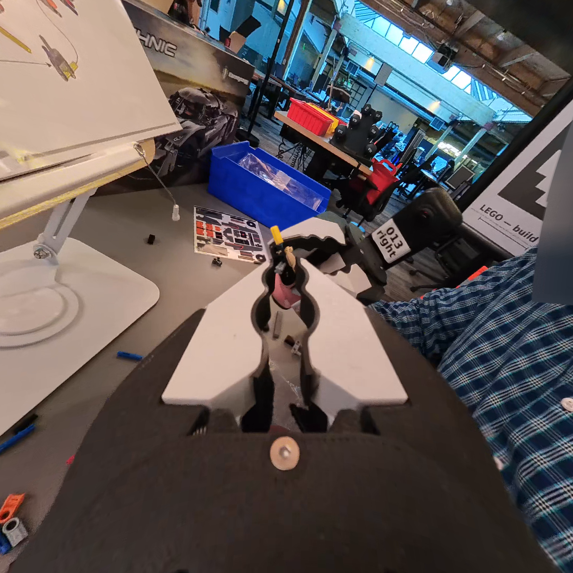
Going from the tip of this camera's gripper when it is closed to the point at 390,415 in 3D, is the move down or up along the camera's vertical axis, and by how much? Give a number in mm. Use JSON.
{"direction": "down", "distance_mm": 47}

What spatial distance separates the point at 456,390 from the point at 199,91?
0.624m

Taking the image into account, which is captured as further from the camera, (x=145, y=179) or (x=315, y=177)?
(x=315, y=177)

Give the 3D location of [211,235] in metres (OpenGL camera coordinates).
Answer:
(-0.150, 0.103, -0.484)

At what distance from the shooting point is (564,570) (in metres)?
0.154

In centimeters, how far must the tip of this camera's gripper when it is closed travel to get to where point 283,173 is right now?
62.9

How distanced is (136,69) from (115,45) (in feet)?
0.076

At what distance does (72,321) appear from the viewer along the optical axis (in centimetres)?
26.2

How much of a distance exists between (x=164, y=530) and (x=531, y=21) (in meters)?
4.976

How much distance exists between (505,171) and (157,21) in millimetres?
631

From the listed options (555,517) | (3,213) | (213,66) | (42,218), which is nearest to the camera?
(3,213)

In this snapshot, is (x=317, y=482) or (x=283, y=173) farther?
(x=283, y=173)

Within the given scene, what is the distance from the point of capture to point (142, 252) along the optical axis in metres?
0.376

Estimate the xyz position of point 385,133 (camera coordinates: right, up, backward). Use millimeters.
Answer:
(1130, 1742, -2738)

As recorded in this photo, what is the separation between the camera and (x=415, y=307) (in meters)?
0.428

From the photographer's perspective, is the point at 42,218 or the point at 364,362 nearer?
the point at 364,362

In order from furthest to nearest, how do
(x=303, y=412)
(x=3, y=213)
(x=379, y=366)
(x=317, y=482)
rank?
1. (x=303, y=412)
2. (x=3, y=213)
3. (x=379, y=366)
4. (x=317, y=482)

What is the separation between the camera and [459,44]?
16.186ft

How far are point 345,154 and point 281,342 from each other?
159.3 cm

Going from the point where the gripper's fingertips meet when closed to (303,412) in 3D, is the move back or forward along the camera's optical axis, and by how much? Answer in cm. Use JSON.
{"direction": "forward", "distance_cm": 15.5}

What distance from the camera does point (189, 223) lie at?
0.477m

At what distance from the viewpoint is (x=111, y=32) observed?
0.774ft

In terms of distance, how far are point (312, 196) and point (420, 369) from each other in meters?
0.694

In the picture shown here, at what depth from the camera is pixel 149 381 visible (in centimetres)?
6.8

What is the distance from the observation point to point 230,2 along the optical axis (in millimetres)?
4542

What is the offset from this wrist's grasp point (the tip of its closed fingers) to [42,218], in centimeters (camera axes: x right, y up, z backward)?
(-34.5, 8.1, -18.8)

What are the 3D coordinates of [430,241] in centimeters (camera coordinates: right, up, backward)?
(13.7, 4.2, -22.8)
